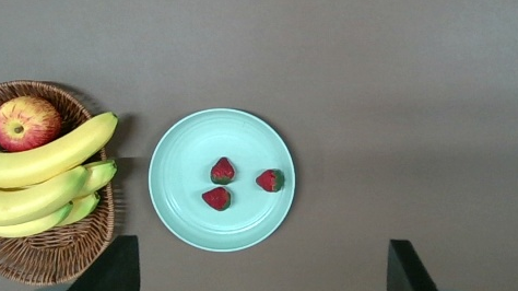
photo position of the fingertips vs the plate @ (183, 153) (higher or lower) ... lower
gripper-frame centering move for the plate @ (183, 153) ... 14.0 centimeters left, 4.5 centimeters down
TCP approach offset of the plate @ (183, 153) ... 42.2 centimeters
